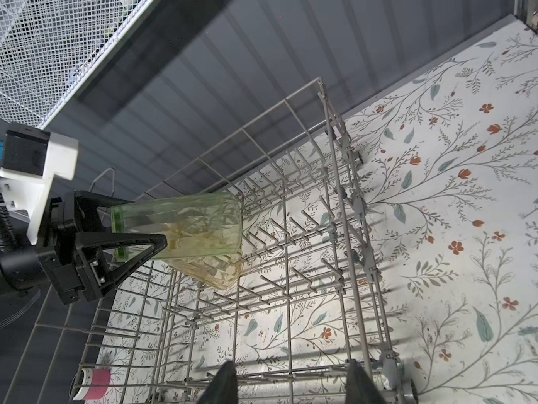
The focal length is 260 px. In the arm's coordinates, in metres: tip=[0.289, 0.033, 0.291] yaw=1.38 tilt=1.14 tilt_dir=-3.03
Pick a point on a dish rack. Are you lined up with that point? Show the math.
Dish rack: pixel (303, 316)
Going straight down, the gripper lands at: (422, 395)
Offset right in the picture ≈ -0.153 m
Offset up in the picture ≈ 0.106 m
Picture right, in the arm's axes = (cos(yaw), sin(yaw)) = (cos(1.38), sin(1.38)) = (0.190, 0.982)
Picture up, in the arm's axes = (-sin(yaw), cos(yaw)) = (-0.982, 0.190)
Move = offset right * picture right + offset up * picture up = -0.153 * (0.190, 0.982) + 0.106 * (-0.982, 0.190) = (-0.133, -0.130) m
Goal = tip + move = (0.289, 0.033) + (-0.133, -0.130) = (0.156, -0.097) m
Distance to move = sqrt((-0.133)^2 + (-0.130)^2) = 0.186 m
Lined up (within 0.02 m)? 0.186 >= 0.02, so no
